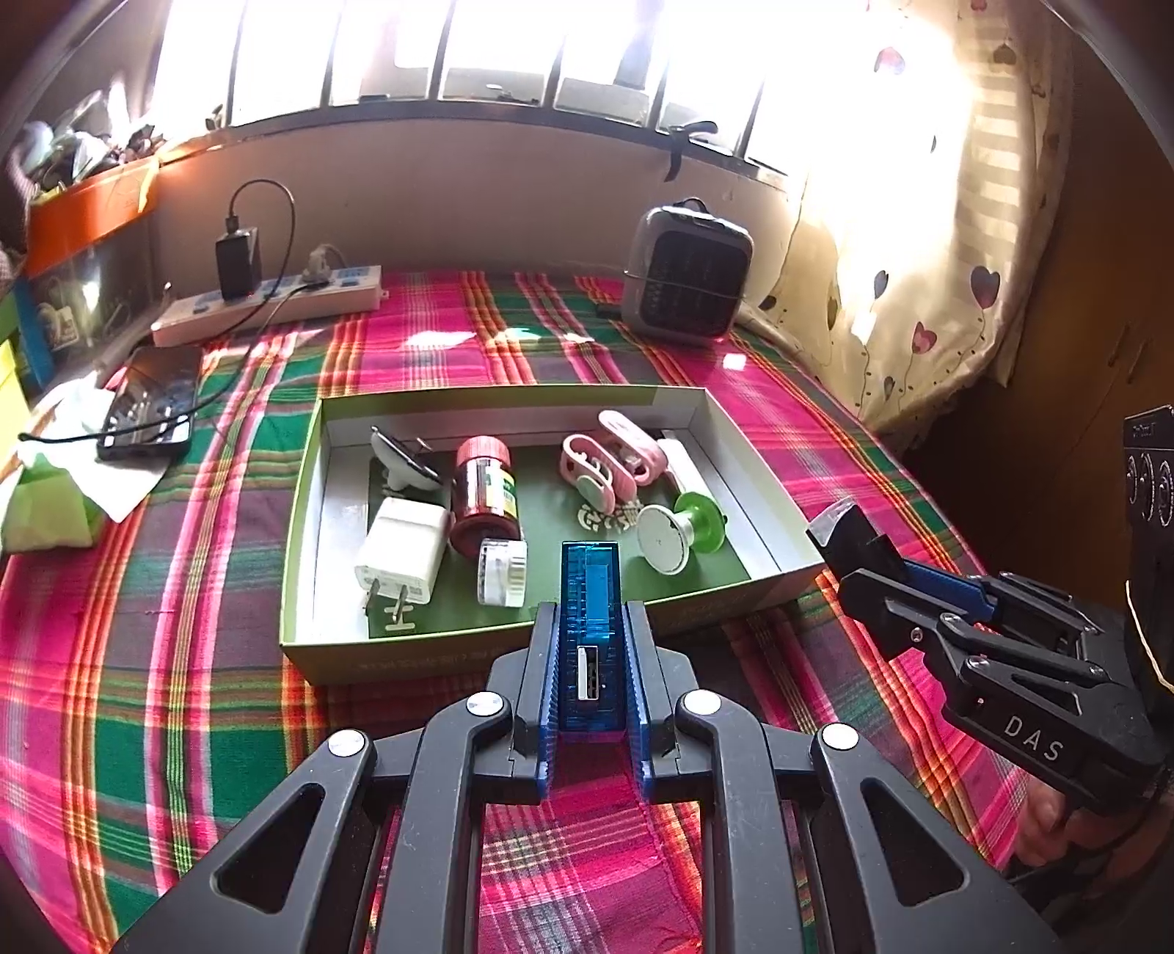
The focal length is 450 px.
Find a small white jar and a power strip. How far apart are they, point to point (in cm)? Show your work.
Small white jar: pixel (502, 572), depth ≈ 17.1 cm
Power strip: pixel (272, 301), depth ≈ 31.9 cm
Gap in the image plane ≈ 33.8 cm
Depth gap = 31.9 − 17.1 = 14.8 cm
Straight-line distance = √(gap in the image plane² + depth gap²) = √(33.8² + 14.8²) = 36.9 cm
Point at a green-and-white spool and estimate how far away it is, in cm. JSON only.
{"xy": [679, 531], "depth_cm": 19.8}
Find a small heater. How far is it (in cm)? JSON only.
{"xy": [686, 274], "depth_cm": 37.8}
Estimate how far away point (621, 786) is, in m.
0.145
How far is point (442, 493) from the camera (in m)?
0.227
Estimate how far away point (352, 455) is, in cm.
23.2
